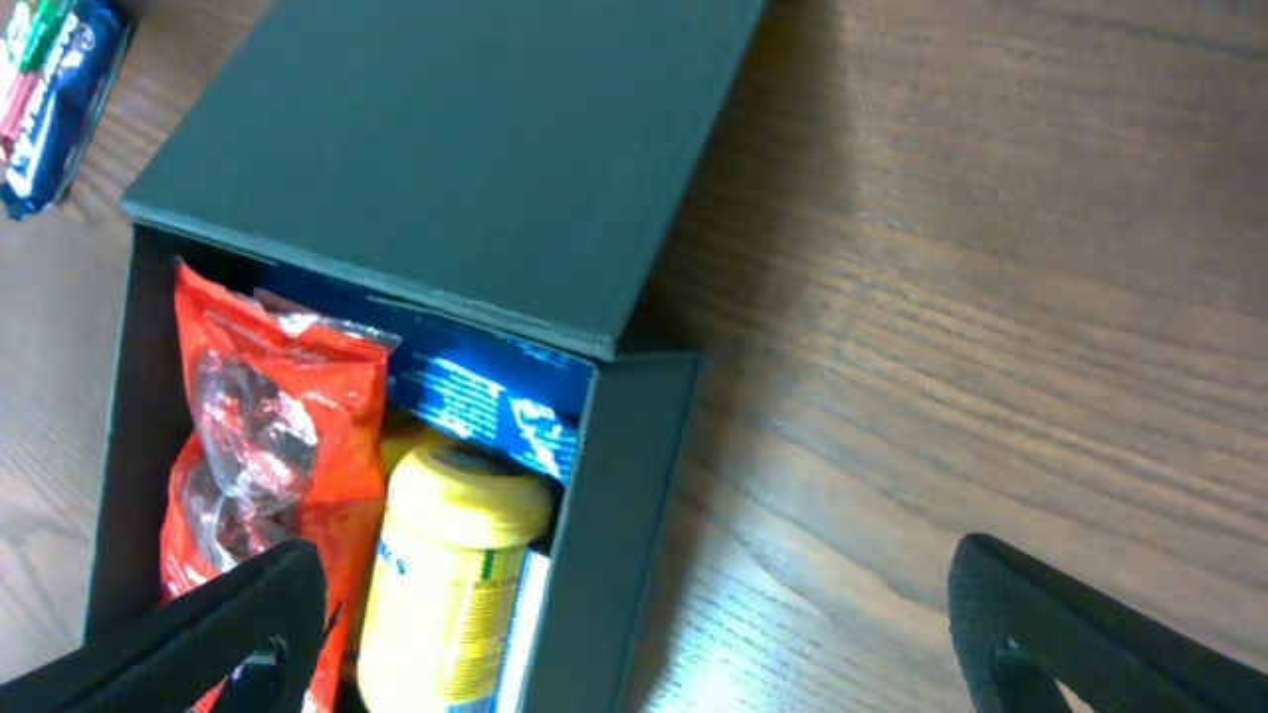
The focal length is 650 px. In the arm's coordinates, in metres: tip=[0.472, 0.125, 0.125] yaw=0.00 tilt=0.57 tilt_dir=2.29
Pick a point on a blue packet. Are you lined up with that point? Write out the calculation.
Blue packet: pixel (94, 32)
Spot straight below the gripper: (781, 452)
Error right in the picture ≈ -0.359 m
Error up in the picture ≈ 0.202 m
Picture right, in the arm's axes = (cos(yaw), sin(yaw)) = (cos(0.00), sin(0.00)) = (1.000, 0.000)
Picture up, in the arm's axes = (-sin(yaw), cos(yaw)) = (0.000, 1.000)
Move = error right * picture right + error up * picture up = -0.359 * (1.000, 0.000) + 0.202 * (0.000, 1.000) = (-0.359, 0.202) m
New position = tip + move = (0.472, 0.125) + (-0.359, 0.202) = (0.113, 0.327) m
Distance to move = sqrt((-0.359)^2 + 0.202^2) = 0.412 m
Lined up (within 0.02 m)? 0.412 >= 0.02, so no
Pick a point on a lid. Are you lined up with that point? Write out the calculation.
Lid: pixel (438, 149)
Spot straight below the gripper: (781, 452)
Error right in the picture ≈ -0.092 m
Error up in the picture ≈ 0.096 m
Picture right, in the arm's axes = (cos(yaw), sin(yaw)) = (cos(0.00), sin(0.00)) = (1.000, 0.000)
Picture up, in the arm's axes = (-sin(yaw), cos(yaw)) = (0.000, 1.000)
Move = error right * picture right + error up * picture up = -0.092 * (1.000, 0.000) + 0.096 * (0.000, 1.000) = (-0.092, 0.096) m
New position = tip + move = (0.472, 0.125) + (-0.092, 0.096) = (0.380, 0.221) m
Distance to move = sqrt((-0.092)^2 + 0.096^2) = 0.133 m
Lined up (within 0.02 m)? 0.133 >= 0.02, so no
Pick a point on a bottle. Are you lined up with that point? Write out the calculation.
Bottle: pixel (468, 508)
Spot straight below the gripper: (781, 452)
Error right in the picture ≈ -0.091 m
Error up in the picture ≈ -0.016 m
Picture right, in the arm's axes = (cos(yaw), sin(yaw)) = (cos(0.00), sin(0.00)) = (1.000, 0.000)
Picture up, in the arm's axes = (-sin(yaw), cos(yaw)) = (0.000, 1.000)
Move = error right * picture right + error up * picture up = -0.091 * (1.000, 0.000) + (-0.016) * (0.000, 1.000) = (-0.091, -0.016) m
New position = tip + move = (0.472, 0.125) + (-0.091, -0.016) = (0.381, 0.109) m
Distance to move = sqrt((-0.091)^2 + (-0.016)^2) = 0.092 m
Lined up (within 0.02 m)? 0.092 >= 0.02, so no
